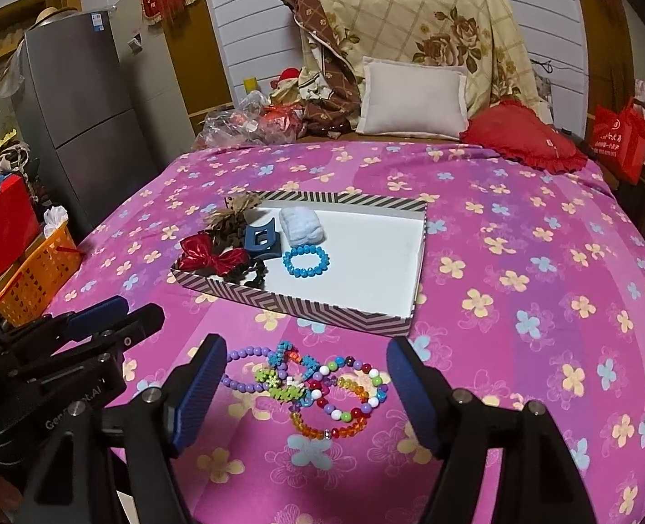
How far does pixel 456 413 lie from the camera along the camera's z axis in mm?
69

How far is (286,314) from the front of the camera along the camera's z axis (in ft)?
1.053

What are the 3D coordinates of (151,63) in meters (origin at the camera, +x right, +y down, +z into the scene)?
(-1.044, -1.265, 1.170)

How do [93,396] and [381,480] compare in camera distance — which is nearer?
[93,396]

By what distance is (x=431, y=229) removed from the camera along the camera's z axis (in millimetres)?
403

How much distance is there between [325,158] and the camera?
69.0 centimetres

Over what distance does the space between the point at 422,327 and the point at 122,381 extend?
0.272 metres

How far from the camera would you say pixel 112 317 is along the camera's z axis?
0.159m

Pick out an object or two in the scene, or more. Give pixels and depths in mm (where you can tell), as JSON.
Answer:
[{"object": "striped tray", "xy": [317, 312], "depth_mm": 289}, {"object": "grey fridge", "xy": [80, 105]}, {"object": "purple bead bracelet", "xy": [244, 367]}, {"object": "orange basket", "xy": [30, 282]}, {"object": "blue bead bracelet", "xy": [306, 261]}]

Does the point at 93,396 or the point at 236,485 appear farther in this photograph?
the point at 236,485

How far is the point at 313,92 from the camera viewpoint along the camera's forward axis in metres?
0.953

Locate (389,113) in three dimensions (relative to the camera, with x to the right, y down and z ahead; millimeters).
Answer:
(244, -527, 873)

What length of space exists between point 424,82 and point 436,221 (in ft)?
2.494

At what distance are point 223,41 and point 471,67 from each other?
1154 millimetres

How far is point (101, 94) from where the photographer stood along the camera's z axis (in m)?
0.891

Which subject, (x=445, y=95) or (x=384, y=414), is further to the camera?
(x=445, y=95)

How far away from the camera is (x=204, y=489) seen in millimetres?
170

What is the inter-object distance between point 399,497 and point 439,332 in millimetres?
171
